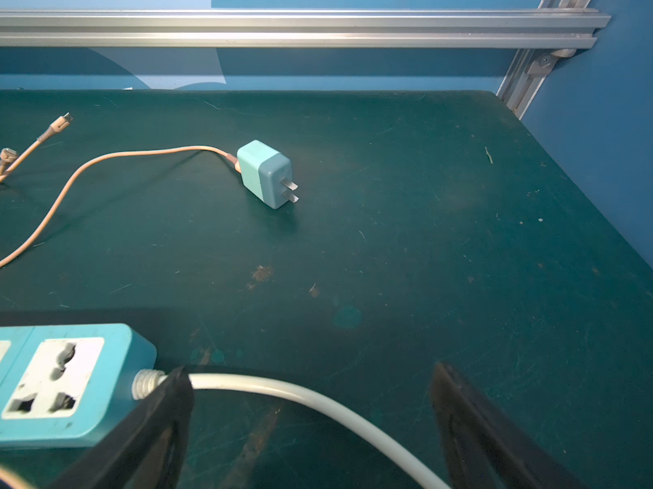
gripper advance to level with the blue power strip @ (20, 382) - 26 mm
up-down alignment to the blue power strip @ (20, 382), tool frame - 35 mm down
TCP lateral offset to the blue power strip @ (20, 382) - 141 mm to the left
